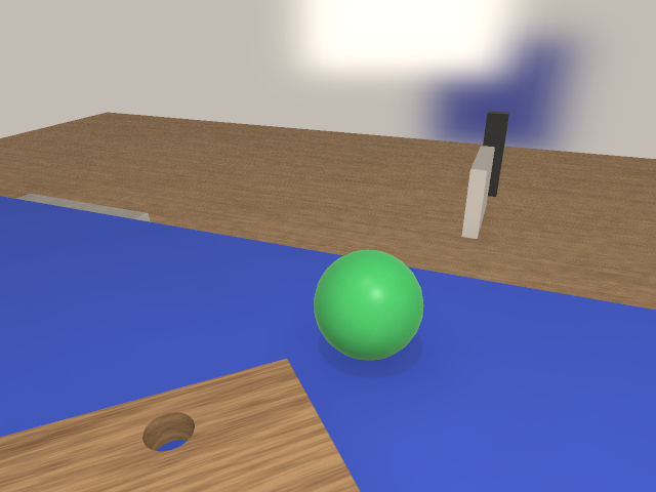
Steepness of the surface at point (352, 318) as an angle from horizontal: 73°
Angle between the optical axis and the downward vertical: 64°
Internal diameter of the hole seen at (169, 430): 2.0 centimetres
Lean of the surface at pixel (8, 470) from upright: 90°
